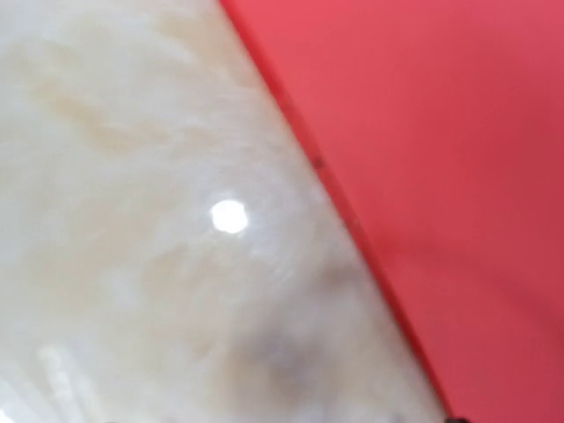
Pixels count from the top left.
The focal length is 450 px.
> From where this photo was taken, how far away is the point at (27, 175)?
15.4 cm
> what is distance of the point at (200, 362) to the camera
14.6 cm
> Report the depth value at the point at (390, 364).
14.9 cm
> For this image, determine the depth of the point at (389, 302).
15.3 cm
